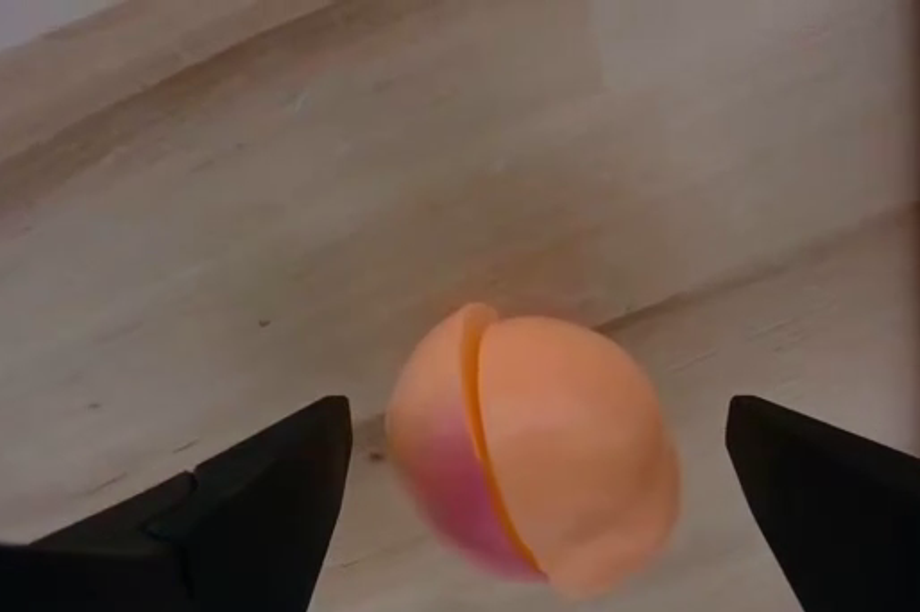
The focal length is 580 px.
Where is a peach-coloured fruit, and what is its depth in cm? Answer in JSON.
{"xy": [536, 459], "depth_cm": 9.0}
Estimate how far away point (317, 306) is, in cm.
12.5
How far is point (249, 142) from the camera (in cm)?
11.3
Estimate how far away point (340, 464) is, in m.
0.100
